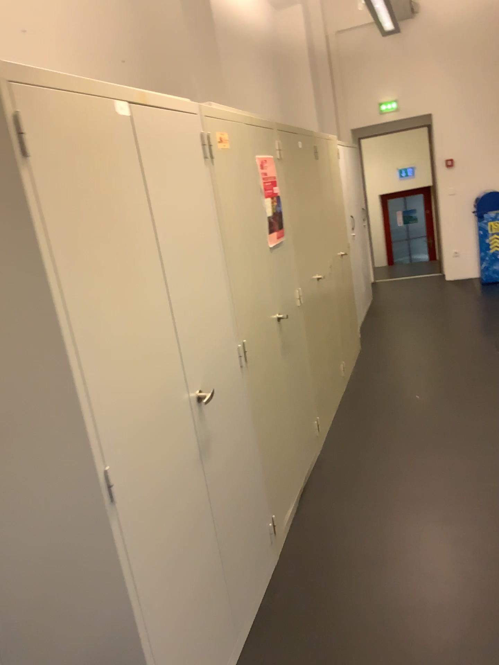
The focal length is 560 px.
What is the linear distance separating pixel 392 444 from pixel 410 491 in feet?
1.69

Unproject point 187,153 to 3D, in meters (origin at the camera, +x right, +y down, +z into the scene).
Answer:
(-0.21, -0.59, 1.91)

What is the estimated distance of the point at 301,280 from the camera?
330 cm

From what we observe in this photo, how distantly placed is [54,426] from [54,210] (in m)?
0.48

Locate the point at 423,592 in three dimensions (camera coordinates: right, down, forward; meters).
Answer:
(0.66, 1.00, 2.09)

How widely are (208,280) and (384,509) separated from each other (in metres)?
1.45

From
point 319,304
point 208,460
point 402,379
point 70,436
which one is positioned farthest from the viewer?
point 402,379

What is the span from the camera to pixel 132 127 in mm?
1559

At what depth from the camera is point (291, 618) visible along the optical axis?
2078 mm

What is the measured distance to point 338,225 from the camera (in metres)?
4.98

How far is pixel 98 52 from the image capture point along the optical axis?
2916 mm

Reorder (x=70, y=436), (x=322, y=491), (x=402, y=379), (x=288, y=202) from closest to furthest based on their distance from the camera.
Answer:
(x=70, y=436) < (x=322, y=491) < (x=288, y=202) < (x=402, y=379)

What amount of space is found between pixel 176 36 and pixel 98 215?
2.51 metres

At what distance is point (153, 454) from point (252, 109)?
3.61 meters

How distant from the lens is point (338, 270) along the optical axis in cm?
455

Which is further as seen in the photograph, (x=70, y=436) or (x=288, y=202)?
(x=288, y=202)

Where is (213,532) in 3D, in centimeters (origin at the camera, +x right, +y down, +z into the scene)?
(-12, 69, 186)

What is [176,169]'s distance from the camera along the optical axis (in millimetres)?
1820

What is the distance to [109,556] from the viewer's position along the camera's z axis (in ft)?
4.35

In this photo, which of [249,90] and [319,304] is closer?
[319,304]

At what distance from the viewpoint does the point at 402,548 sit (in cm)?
234

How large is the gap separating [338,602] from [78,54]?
274 centimetres
